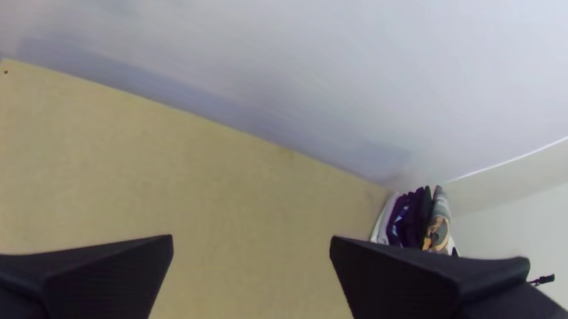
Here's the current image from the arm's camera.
pixel (36,156) or pixel (313,172) farther away = pixel (313,172)
pixel (384,240) behind pixel (110,180) (depth) (cm) = 32
lens-to-pixel (454,102) distance (cm) = 60
farthest of pixel (270,133) and pixel (270,265) = pixel (270,133)
